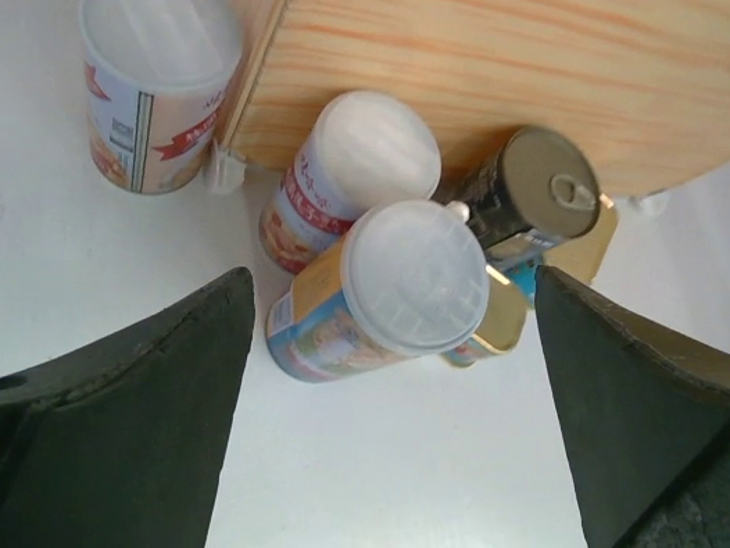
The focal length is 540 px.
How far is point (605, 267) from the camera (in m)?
0.471
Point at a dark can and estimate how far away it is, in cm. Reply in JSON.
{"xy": [530, 197], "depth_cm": 31.7}
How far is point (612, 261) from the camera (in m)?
0.476
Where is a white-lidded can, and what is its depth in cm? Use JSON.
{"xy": [371, 153], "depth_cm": 25.6}
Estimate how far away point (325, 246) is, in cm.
29.2
